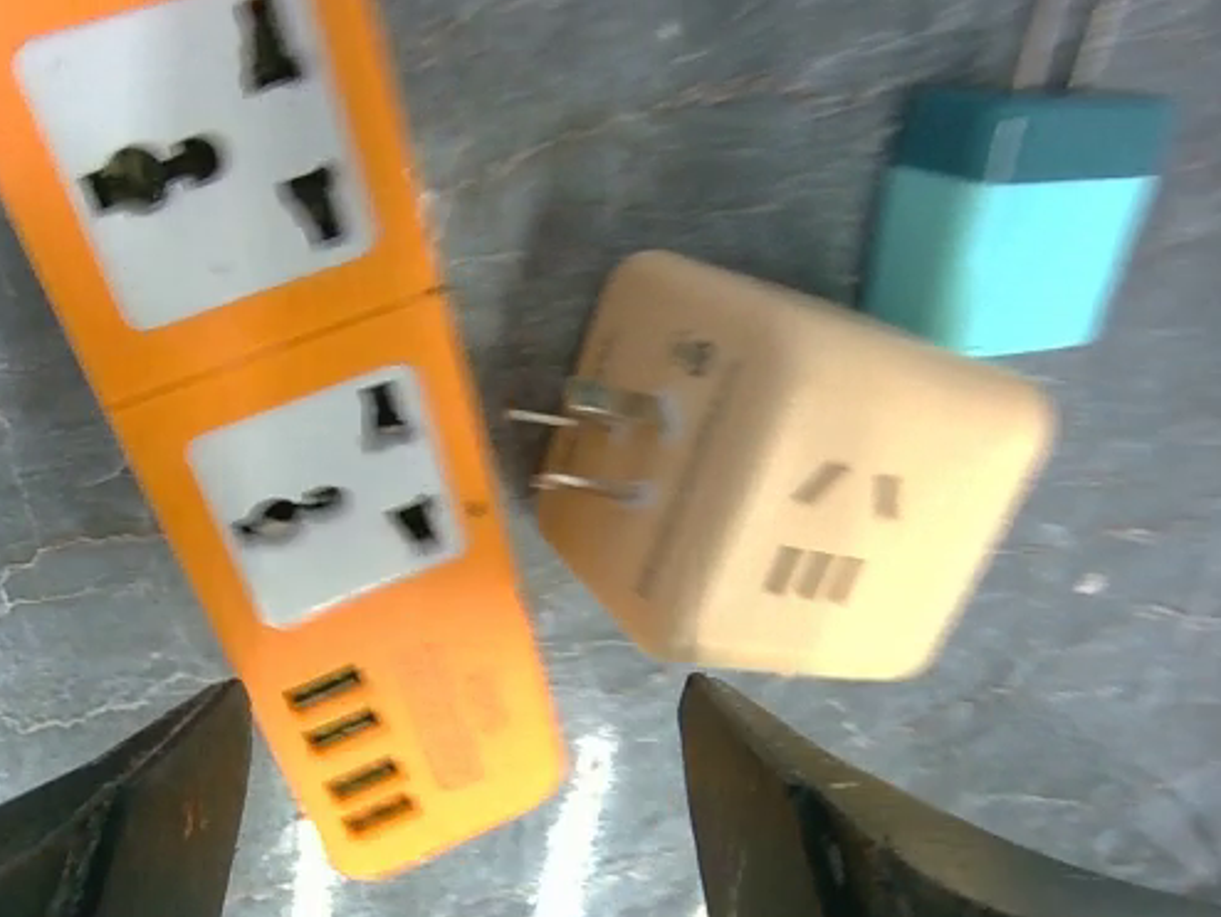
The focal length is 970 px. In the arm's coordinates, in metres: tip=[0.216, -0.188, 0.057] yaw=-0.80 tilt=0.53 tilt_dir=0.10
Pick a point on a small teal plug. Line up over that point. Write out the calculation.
Small teal plug: at (1017, 194)
Going straight down, the gripper lands at: (428, 653)
Error right in the image ≈ 0.106 m
Error up in the image ≈ 0.069 m
Image right, in the arm's axes = (cos(yaw), sin(yaw)) = (cos(-0.80), sin(-0.80)) = (0.697, -0.717)
Image up, in the arm's axes = (-sin(yaw), cos(yaw)) = (0.717, 0.697)
Move = error right × image right + error up × image up = 0.106 × (0.697, -0.717) + 0.069 × (0.717, 0.697) = (0.123, -0.028) m
Target = tip + move = (0.216, -0.188) + (0.123, -0.028) = (0.339, -0.216) m
Distance to move = √(0.123² + (-0.028)²) = 0.126 m
Lined up to begin with (within 0.02 m)? 0.126 ≥ 0.02, so no
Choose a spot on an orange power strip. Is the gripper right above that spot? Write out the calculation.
Orange power strip: at (194, 152)
Going straight down, the gripper lands at: (428, 653)
Error right in the image ≈ -0.029 m
Error up in the image ≈ 0.079 m
Image right, in the arm's axes = (cos(yaw), sin(yaw)) = (cos(-0.80), sin(-0.80)) = (0.697, -0.717)
Image up, in the arm's axes = (-sin(yaw), cos(yaw)) = (0.717, 0.697)
Move = error right × image right + error up × image up = -0.029 × (0.697, -0.717) + 0.079 × (0.717, 0.697) = (0.036, 0.076) m
Target = tip + move = (0.216, -0.188) + (0.036, 0.076) = (0.252, -0.112) m
Distance to move = √(0.036² + 0.076²) = 0.084 m
Lined up (within 0.02 m)? 0.084 ≥ 0.02, so no
